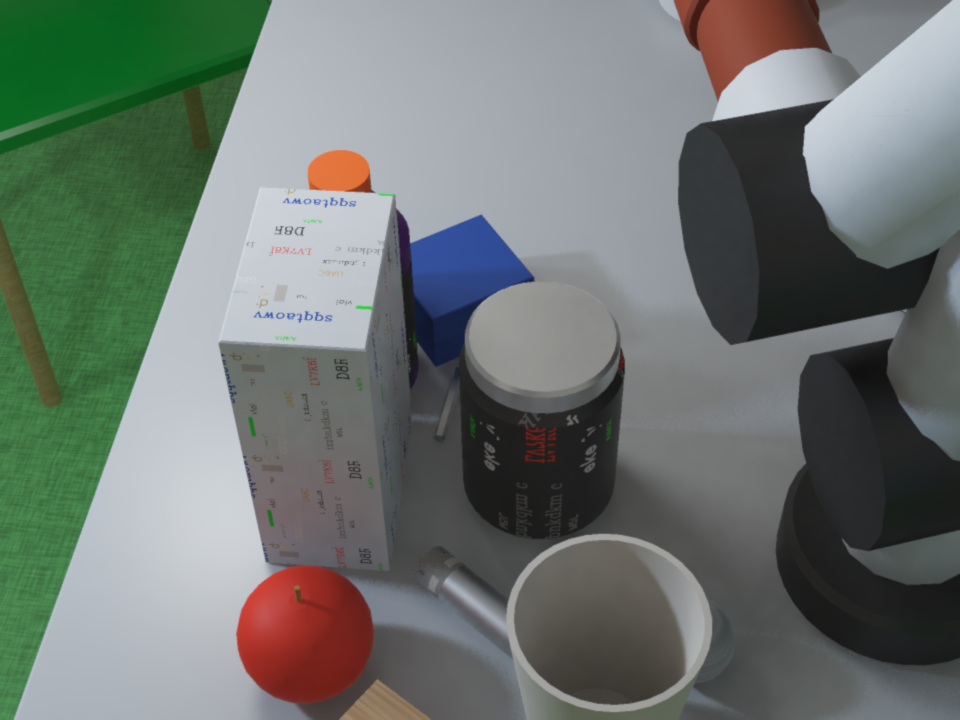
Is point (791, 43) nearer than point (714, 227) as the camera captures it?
No

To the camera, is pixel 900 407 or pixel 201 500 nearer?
pixel 900 407

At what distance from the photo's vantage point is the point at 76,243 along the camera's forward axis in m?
2.25

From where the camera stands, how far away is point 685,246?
64.2 cm

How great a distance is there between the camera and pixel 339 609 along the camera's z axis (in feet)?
2.22

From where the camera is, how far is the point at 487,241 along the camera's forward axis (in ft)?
2.79

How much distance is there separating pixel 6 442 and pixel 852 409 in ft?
5.18

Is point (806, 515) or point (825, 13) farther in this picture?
point (825, 13)

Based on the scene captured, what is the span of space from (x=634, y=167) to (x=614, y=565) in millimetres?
367

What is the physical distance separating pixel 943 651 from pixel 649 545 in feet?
0.56

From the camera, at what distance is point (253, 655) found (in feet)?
2.21

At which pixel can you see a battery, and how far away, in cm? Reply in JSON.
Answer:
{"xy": [465, 595], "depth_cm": 72.1}

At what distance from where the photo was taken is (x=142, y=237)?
88.85 inches

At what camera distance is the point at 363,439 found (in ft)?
2.21

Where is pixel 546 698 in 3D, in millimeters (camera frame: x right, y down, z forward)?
(26, 133, 596)

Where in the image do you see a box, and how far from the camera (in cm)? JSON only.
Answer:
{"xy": [458, 282], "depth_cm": 82.8}

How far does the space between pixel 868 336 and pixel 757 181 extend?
0.32 metres

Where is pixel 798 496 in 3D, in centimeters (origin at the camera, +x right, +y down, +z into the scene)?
(15.4, 6.6, 73.7)

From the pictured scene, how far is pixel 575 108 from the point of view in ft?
3.23
